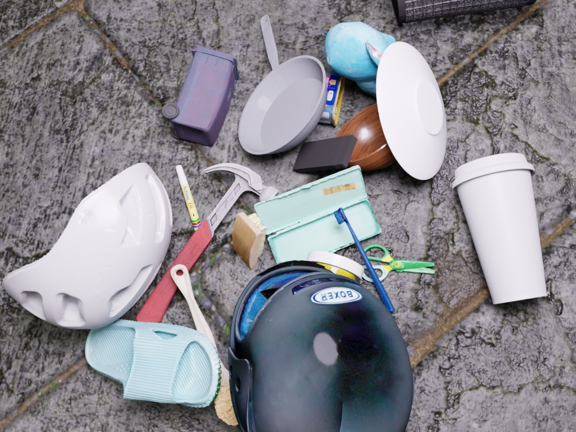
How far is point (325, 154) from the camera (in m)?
0.944
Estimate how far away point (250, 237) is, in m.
0.888
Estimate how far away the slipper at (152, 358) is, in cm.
84.0
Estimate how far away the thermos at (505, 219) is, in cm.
87.5
